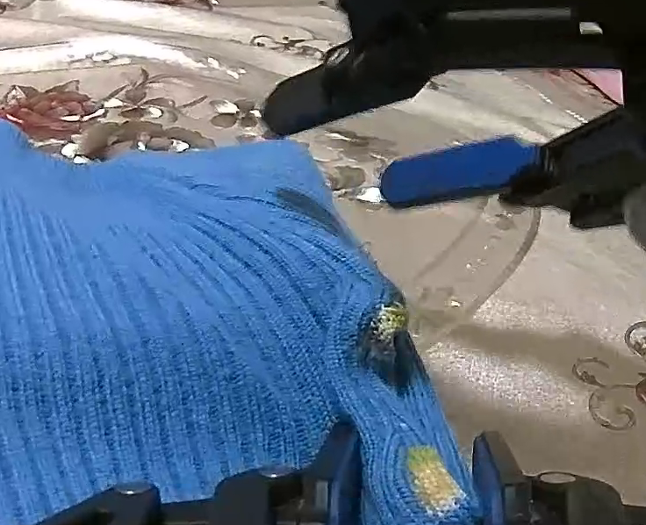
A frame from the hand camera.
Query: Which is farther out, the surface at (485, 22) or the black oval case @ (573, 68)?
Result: No black oval case in view, so I can't say.
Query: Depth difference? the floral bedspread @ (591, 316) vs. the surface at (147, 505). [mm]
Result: About 180 millimetres.
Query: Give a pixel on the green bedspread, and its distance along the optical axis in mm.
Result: I'd need a view that shows the green bedspread, and this one doesn't.
